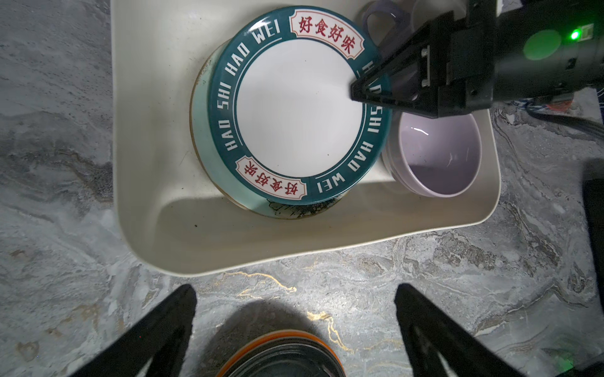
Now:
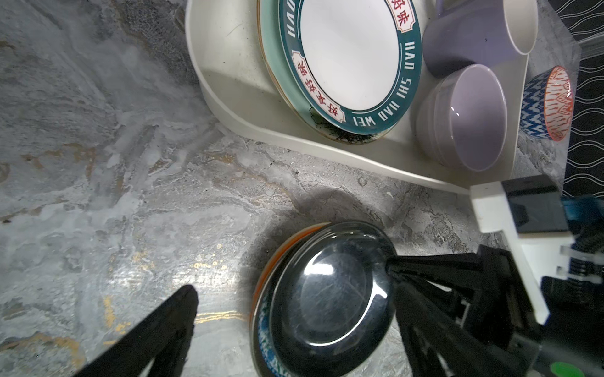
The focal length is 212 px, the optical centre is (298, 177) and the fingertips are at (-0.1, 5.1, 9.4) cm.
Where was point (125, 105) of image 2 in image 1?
[112, 258]
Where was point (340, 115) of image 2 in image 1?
[301, 190]
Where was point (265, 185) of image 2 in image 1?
[247, 277]
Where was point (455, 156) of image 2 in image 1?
[426, 193]
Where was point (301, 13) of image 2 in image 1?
[236, 123]
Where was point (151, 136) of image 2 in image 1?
[138, 275]
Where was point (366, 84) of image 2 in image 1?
[325, 139]
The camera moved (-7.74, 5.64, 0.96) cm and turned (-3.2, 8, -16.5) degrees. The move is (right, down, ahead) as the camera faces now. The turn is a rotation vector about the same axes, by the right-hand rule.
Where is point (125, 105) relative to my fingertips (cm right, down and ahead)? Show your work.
In image 1: (112, 258)
Lens distortion: small
Corrected for the turn = (112, 258) rotated by (3.2, -8, 16.5) degrees = (38, 188)
Shift in x = 38 − 125 = -87 px
Pixels from centre = 38 − 298 = -260 px
Depth = (focal length × move right − pixels from centre × move ahead) ÷ shift = (212 × (-7.74) − (-260) × 0.96) ÷ (-87) = (-1640.88 − (-249.6)) ÷ (-87) = -1391.28 ÷ (-87) = 16.0 cm
Right of the camera ≈ -13.0 cm
Down from the camera ≈ -5.1 cm
From the fingertips = (right, down, depth) − fingertips = (-13.0, -5.1, 16.0) − (-0.1, 5.1, 9.4) = (-12.9, -10.2, 6.6) cm
Between the fingers? no
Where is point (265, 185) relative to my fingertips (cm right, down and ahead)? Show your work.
In image 1: (247, 277)
Lens distortion: small
Corrected for the turn = (247, 277) rotated by (3.2, -8, 16.5) degrees = (190, 245)
Shift in x = 190 − 265 = -75 px
Pixels from centre = 190 − 298 = -108 px
Depth = (focal length × move right − pixels from centre × move ahead) ÷ shift = (212 × (-7.74) − (-108) × 0.96) ÷ (-75) = (-1640.88 − (-103.68)) ÷ (-75) = -1537.2 ÷ (-75) = 20.5 cm
Right of the camera = (x − centre x) × depth ÷ focal length = (265 − 298) × 20.5 ÷ 212 = -3.2 cm
Down from the camera = (y − centre y) × depth ÷ focal length = (185 − 177) × 20.5 ÷ 212 = 0.8 cm
From the fingertips = (right, down, depth) − fingertips = (-3.2, 0.8, 20.5) − (-0.1, 5.1, 9.4) = (-3.1, -4.3, 11.1) cm
Between the fingers? no
